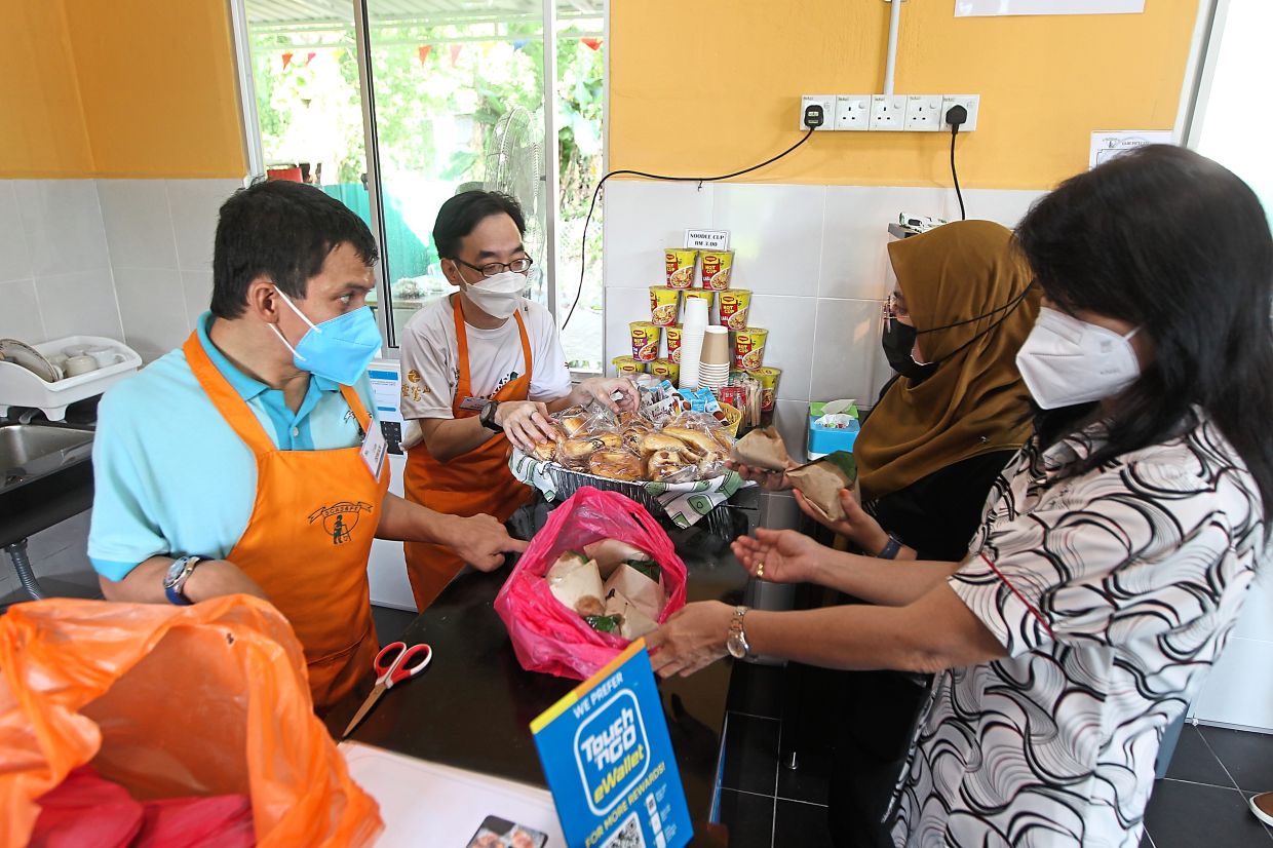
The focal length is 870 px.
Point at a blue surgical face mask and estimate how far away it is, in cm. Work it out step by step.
Location: (335, 344)
Edge pixels: (279, 339), (380, 348)
Span in pixels = sqrt((380 - 279)**2 + (348 - 339)**2) = 101 px
Real span ~ 13.2 cm
Distance = focal length * real span / span in pixels = 870 * 13.2 / 101 = 113.7 cm
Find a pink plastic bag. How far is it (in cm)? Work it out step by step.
Location: (562, 624)
Edge pixels: (524, 667), (635, 502)
Span in pixels = sqrt((635 - 524)**2 + (667 - 502)**2) = 199 px
Real span ~ 23.8 cm
Distance = focal length * real span / span in pixels = 870 * 23.8 / 199 = 104.1 cm
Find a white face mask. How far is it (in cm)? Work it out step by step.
Location: (1075, 360)
Edge pixels: (1017, 356), (1140, 365)
Span in pixels = sqrt((1140 - 1017)**2 + (365 - 356)**2) = 123 px
Real span ~ 12.5 cm
Distance = focal length * real span / span in pixels = 870 * 12.5 / 123 = 88.4 cm
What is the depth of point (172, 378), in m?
1.055
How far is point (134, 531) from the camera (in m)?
0.999
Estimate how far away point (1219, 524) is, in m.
0.780
